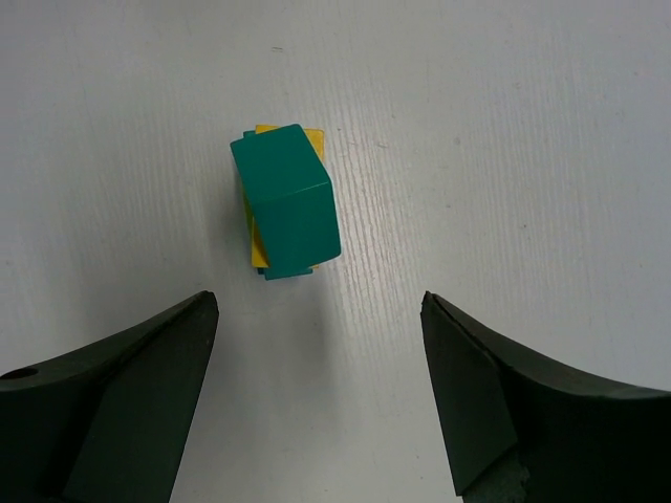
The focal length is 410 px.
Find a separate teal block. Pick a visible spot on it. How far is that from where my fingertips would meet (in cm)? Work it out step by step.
Where the fingertips would meet: at (318, 303), depth ≈ 14.9 cm
Separate teal block: at (287, 186), depth ≈ 12.2 cm
Ahead = object depth - fingertip depth = 12.2 - 14.9 = -2.7 cm
Right of the fingertips ≈ -0.8 cm
Down from the fingertips ≈ -3.8 cm
Straight-line distance = √(ahead² + right² + down²) = √((-2.7)² + (-0.8)² + (-3.8)²) = 4.7 cm
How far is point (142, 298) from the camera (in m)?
0.232
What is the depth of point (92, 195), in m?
0.226
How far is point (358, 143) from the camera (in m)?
0.246
